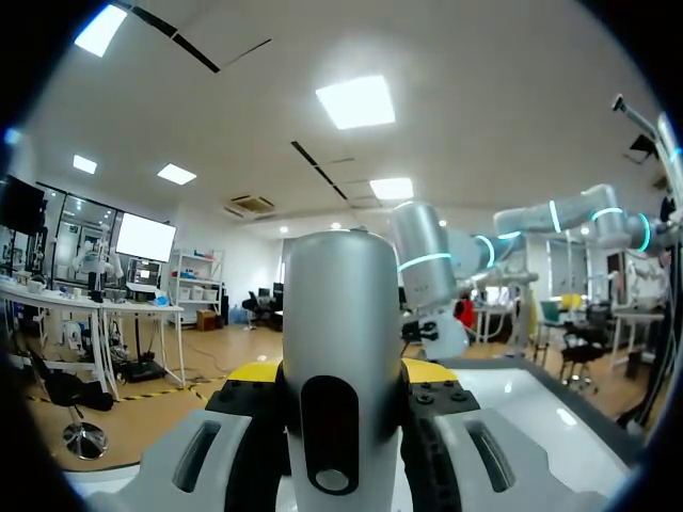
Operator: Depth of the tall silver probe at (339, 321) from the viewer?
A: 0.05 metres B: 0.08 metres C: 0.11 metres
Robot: B: 0.08 metres
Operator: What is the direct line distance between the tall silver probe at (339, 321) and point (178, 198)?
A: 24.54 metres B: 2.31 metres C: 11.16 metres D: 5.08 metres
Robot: D: 5.08 metres
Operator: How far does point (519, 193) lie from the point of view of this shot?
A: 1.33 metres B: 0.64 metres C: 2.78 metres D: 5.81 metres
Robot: C: 2.78 metres
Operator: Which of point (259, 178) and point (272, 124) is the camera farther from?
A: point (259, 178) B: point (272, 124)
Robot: A: point (259, 178)
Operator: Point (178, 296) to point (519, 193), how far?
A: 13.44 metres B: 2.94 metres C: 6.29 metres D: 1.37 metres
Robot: C: 6.29 metres
